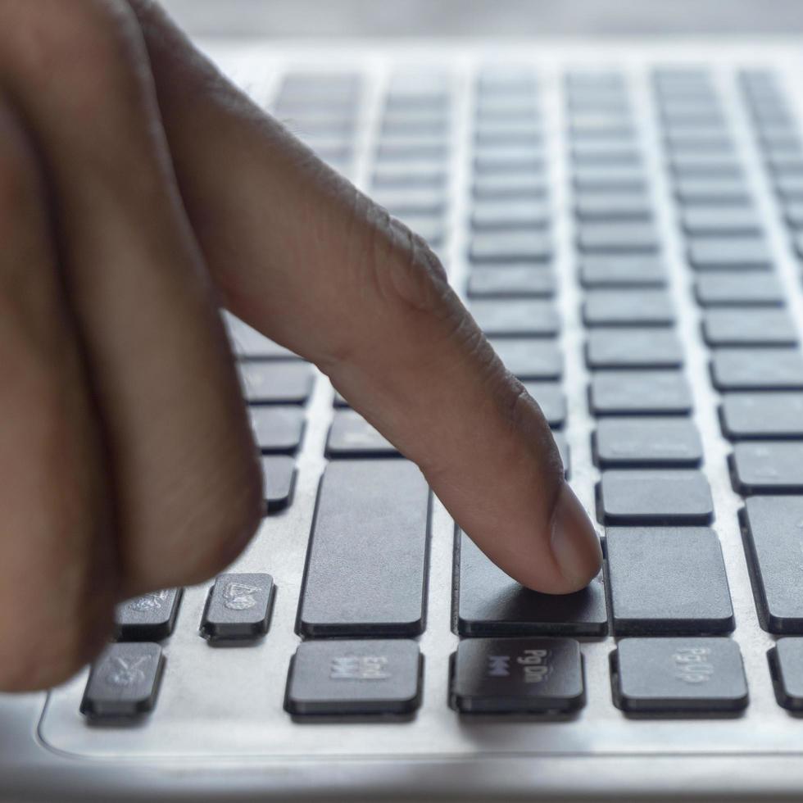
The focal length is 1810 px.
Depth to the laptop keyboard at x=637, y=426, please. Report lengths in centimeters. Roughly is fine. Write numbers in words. Twenty-six centimetres.
